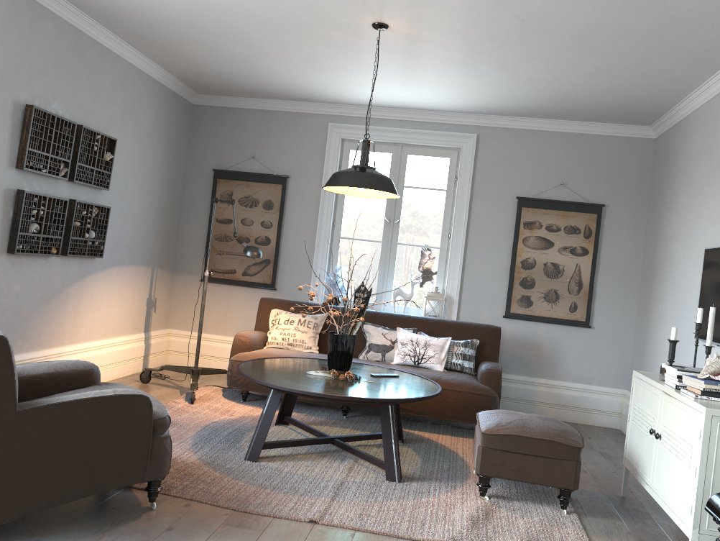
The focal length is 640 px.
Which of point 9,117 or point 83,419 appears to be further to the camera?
point 9,117

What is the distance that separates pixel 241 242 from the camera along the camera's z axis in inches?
195

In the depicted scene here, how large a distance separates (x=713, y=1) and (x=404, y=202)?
3.31 meters

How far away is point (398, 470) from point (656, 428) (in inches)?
54.7

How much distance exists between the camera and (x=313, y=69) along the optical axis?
515 centimetres

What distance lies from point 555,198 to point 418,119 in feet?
4.90

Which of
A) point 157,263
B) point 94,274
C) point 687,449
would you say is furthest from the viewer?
point 157,263

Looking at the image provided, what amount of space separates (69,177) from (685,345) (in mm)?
4546

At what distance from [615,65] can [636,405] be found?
7.38 feet

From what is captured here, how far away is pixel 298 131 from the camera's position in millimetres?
6303

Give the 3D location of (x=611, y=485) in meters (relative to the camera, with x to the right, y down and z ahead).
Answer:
(1.59, 1.35, 4.03)

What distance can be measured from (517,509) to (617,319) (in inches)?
118

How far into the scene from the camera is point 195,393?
5.07m

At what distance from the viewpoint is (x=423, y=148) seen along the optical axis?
615 centimetres

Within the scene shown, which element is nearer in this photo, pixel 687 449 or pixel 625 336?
pixel 687 449

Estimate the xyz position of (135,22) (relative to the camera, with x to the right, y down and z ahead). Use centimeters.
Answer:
(-160, -176, 452)

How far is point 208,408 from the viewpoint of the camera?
470cm

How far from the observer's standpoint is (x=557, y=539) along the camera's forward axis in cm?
303

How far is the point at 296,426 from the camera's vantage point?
14.4 ft

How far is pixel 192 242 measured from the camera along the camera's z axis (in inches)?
254

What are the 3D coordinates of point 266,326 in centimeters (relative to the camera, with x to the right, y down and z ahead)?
(-83, 49, 566)

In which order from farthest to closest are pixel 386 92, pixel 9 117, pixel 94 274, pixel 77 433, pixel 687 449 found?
pixel 386 92
pixel 94 274
pixel 9 117
pixel 687 449
pixel 77 433

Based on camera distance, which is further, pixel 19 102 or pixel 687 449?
pixel 19 102
